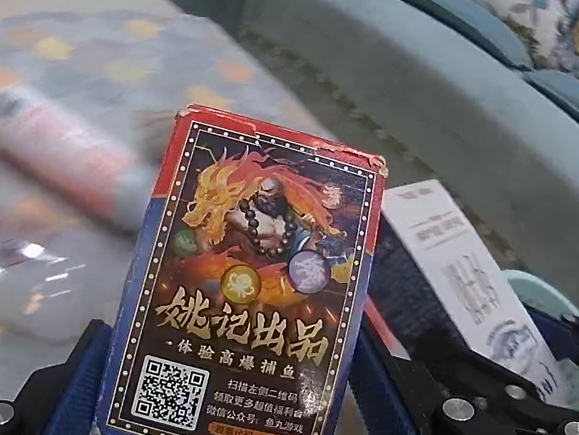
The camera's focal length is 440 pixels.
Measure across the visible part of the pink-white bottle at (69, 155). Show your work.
Real size ≈ 5.3 cm
Edges: (51, 189), (89, 120)
Apparent size = √((89 − 51)² + (189 − 120)²) = 79 px
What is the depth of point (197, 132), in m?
0.11
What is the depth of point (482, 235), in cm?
82.4
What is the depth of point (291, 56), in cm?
115.7
